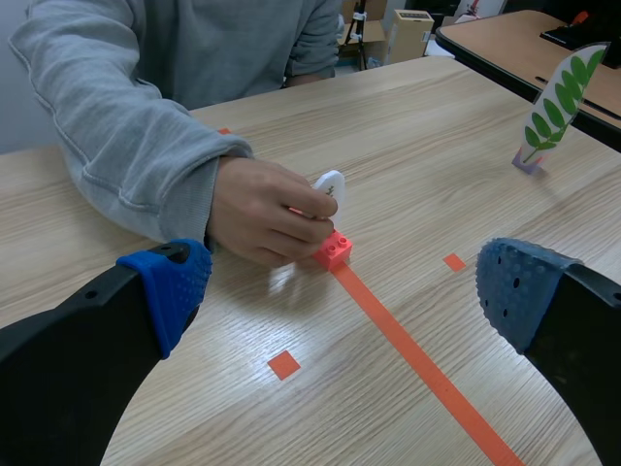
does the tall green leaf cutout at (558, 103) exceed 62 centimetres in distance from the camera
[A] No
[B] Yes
A
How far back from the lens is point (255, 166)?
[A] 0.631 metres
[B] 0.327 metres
B
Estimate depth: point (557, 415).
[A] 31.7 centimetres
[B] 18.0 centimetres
A
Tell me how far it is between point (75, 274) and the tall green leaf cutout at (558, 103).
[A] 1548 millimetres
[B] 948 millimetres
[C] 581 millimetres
C
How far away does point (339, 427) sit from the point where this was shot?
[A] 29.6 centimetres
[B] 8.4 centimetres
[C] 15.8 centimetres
A
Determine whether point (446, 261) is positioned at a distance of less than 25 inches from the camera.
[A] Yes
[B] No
A
